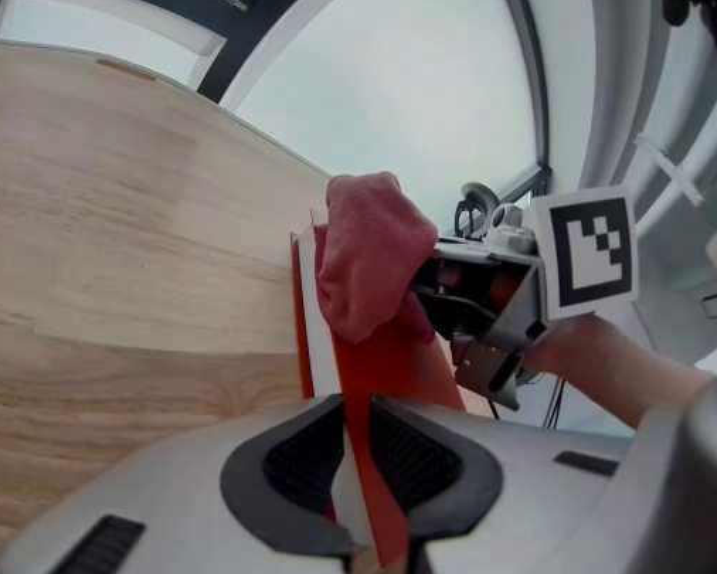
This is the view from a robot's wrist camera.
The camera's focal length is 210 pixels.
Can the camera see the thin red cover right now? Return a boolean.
True
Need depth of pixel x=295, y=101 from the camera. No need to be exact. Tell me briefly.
Pixel x=295, y=101 appears at a camera distance of 59cm.
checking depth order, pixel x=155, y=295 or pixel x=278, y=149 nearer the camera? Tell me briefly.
Between pixel x=155, y=295 and pixel x=278, y=149, the one that comes first in depth is pixel x=155, y=295.
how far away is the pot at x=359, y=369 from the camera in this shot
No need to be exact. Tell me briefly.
I'd need a view that shows the pot, and this one doesn't.
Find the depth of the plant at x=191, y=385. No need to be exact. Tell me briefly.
There isn't a plant in this view.
